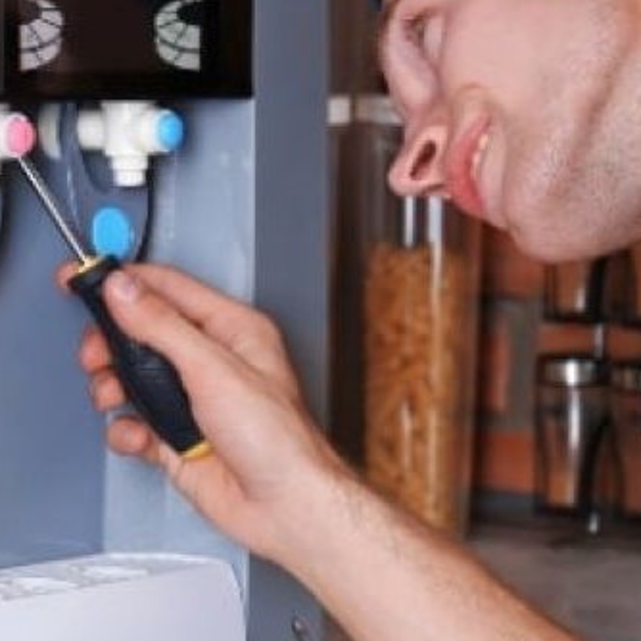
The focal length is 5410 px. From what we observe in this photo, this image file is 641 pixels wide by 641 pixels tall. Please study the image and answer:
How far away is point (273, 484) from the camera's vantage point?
267 centimetres

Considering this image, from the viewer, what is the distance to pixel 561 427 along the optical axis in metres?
3.89

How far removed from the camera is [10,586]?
262cm

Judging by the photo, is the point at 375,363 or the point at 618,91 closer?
the point at 618,91

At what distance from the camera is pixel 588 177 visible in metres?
2.81

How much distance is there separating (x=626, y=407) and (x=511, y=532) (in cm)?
16

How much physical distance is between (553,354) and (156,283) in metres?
1.22

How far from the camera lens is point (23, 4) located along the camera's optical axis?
2.53 metres

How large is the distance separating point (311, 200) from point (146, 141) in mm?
175

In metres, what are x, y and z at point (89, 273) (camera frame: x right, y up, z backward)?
(-0.11, 0.02, -2.66)

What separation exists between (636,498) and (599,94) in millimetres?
1097

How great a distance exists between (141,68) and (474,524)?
1.41 meters

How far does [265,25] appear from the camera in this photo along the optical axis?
9.05 feet

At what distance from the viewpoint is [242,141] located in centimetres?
276

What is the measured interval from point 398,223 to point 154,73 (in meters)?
1.06

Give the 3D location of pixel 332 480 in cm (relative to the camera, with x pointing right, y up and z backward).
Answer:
(1, -8, -266)

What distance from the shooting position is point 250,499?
270 cm

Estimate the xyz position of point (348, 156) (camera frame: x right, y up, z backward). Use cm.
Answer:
(2, 11, -368)

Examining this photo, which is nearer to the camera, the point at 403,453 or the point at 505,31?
the point at 505,31

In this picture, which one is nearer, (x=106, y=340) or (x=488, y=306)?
(x=106, y=340)

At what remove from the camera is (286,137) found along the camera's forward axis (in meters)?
2.79
